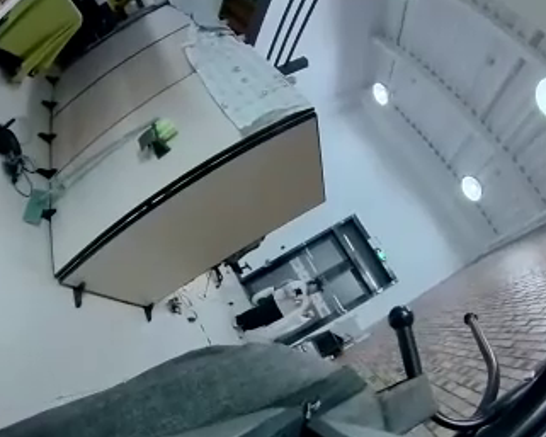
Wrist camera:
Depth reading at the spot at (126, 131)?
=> approx. 5.5 ft
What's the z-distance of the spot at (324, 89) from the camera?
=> approx. 17.9 ft
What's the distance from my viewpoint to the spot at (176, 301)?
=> approx. 8.5 ft
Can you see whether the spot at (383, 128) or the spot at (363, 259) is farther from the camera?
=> the spot at (383, 128)
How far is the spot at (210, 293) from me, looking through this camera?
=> approx. 12.3 ft
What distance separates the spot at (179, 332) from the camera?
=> approx. 7.7 ft
